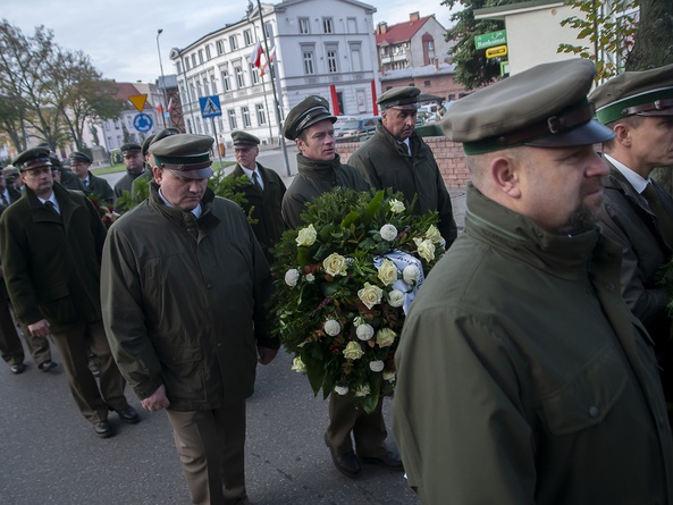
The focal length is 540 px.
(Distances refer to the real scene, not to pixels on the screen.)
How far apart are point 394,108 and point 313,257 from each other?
6.92 ft

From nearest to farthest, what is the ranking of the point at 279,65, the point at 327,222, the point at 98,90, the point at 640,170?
the point at 640,170, the point at 327,222, the point at 98,90, the point at 279,65

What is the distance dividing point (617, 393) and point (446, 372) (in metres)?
0.48

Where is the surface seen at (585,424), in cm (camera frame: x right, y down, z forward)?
(63, 44, 137)

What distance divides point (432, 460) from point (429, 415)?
11cm

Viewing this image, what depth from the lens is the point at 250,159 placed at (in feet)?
20.9

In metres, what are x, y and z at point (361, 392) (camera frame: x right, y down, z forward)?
(0.13, 0.75, 2.89)

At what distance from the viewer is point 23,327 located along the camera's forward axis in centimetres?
616

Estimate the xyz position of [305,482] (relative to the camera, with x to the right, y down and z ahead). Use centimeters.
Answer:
(-21, 156, 362)

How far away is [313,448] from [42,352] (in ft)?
13.0

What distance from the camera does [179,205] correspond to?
3055mm

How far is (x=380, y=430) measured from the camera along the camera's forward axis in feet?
11.8

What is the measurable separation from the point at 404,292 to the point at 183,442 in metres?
1.57

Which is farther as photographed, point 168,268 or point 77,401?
point 77,401

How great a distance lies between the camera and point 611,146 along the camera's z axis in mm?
2697

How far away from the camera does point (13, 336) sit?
6363 millimetres

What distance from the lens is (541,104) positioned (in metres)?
1.40

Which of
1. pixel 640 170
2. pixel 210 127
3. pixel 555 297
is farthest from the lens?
pixel 210 127

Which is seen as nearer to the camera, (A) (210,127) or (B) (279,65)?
(B) (279,65)

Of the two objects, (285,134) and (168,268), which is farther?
(285,134)

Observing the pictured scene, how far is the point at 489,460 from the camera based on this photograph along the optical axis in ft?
4.17

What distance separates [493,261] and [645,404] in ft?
1.92

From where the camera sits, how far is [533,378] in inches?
53.6
